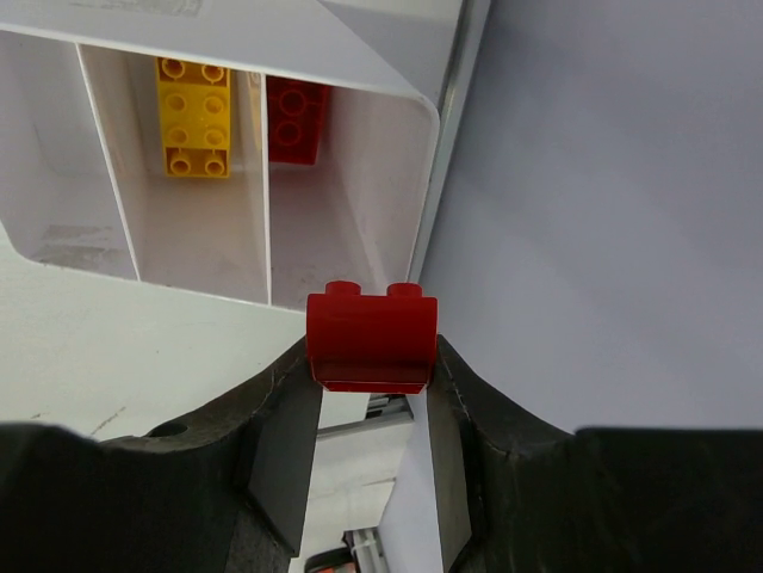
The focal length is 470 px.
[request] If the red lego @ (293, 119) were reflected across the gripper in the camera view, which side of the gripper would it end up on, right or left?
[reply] Right
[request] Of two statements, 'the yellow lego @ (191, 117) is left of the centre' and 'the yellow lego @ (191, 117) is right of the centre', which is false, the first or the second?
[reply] The second
